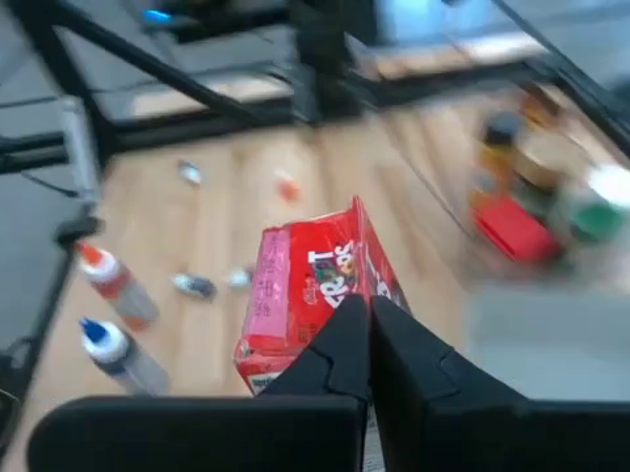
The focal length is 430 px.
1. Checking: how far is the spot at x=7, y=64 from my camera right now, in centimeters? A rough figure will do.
Approximately 298 cm
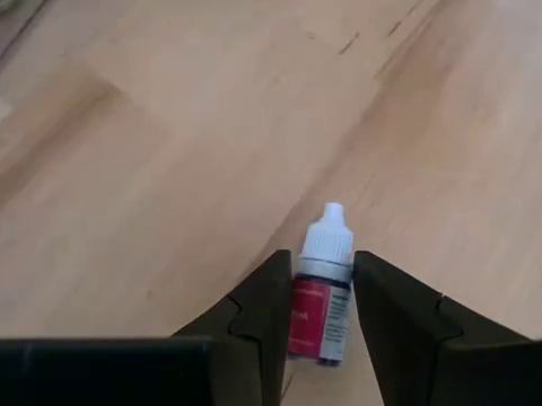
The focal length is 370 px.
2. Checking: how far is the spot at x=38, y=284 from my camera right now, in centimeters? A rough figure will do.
Approximately 11 cm
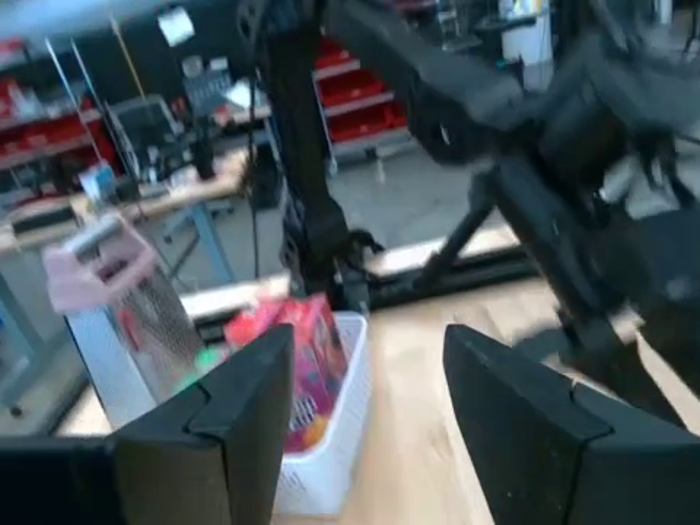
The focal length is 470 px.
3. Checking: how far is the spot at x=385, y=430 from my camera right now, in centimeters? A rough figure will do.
Approximately 48 cm
